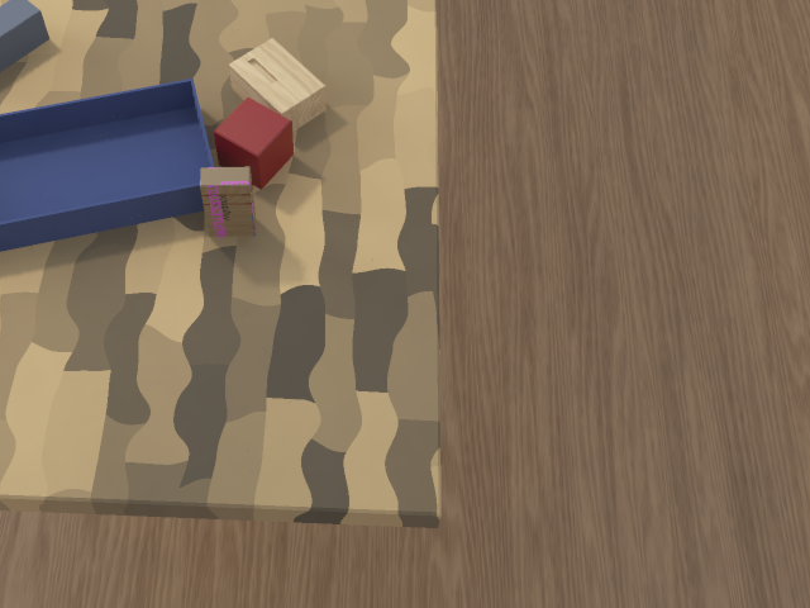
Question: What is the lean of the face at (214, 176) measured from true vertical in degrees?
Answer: 90

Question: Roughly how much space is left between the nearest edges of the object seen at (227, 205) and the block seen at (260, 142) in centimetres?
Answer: 2.8

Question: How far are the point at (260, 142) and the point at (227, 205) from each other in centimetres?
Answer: 6.4

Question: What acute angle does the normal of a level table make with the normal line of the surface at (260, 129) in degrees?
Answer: 0

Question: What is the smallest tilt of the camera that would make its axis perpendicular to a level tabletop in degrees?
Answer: 31

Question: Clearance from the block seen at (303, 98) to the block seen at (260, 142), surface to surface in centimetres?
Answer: 1.0

